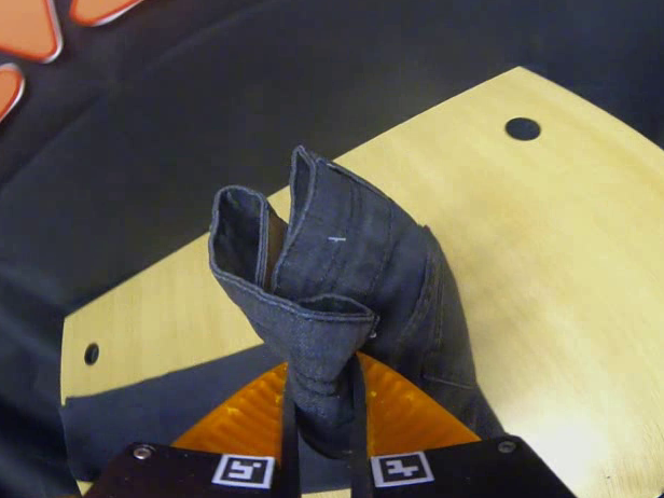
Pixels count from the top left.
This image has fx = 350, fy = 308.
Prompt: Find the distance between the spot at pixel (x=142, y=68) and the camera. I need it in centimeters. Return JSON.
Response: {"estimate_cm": 25.8}

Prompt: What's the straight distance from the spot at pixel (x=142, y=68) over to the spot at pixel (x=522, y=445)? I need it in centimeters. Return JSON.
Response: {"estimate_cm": 40.0}

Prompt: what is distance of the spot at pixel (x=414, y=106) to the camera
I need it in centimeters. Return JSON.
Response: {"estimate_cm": 46.0}

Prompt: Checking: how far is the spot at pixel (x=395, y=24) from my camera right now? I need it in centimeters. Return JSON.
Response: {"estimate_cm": 32.2}

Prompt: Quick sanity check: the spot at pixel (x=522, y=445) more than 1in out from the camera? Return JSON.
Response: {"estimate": true}

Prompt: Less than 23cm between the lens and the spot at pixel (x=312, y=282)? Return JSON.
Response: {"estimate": true}

